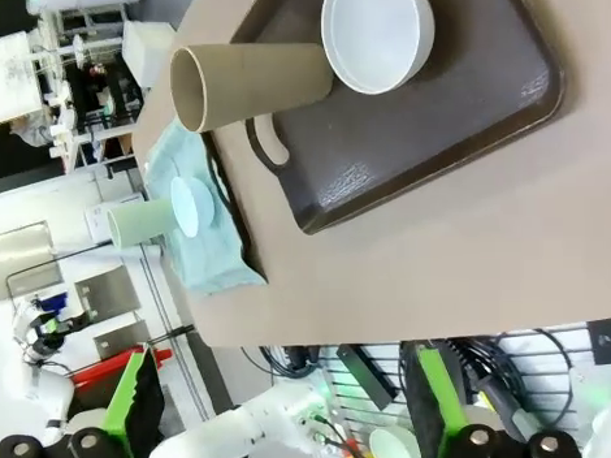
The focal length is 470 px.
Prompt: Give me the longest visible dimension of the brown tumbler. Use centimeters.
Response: 16.9

